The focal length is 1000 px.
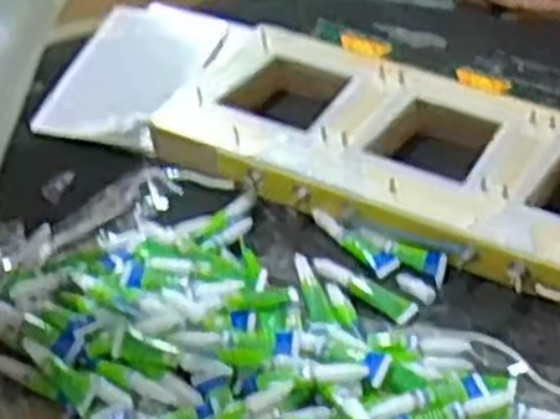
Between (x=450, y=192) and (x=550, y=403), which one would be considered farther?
(x=450, y=192)

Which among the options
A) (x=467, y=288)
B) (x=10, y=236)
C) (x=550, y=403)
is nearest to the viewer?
(x=550, y=403)

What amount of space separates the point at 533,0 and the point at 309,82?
0.545 m

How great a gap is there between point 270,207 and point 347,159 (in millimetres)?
72

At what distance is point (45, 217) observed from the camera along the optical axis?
0.796 meters

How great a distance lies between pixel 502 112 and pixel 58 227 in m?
0.352

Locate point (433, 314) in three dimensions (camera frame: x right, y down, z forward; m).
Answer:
(0.105, 0.072, 0.676)

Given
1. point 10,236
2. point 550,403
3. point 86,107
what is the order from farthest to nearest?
1. point 86,107
2. point 10,236
3. point 550,403

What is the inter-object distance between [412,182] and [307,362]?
0.181m

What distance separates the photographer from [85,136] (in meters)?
0.857

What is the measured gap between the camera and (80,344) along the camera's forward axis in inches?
25.87

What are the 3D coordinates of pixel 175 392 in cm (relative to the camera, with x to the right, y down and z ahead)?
(-6.3, 11.1, 61.2)

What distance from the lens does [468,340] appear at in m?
0.641

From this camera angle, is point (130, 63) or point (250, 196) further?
point (130, 63)

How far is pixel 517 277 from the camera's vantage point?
67.3 centimetres

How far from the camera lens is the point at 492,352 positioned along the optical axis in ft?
2.109

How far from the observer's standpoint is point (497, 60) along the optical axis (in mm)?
903

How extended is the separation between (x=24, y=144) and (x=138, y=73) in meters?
0.116

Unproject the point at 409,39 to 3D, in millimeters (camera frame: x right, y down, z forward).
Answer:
(121, -160, 936)

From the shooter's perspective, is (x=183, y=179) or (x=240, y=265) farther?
(x=183, y=179)

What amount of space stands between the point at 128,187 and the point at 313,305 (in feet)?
0.682

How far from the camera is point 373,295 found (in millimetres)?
692

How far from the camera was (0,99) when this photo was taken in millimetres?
668
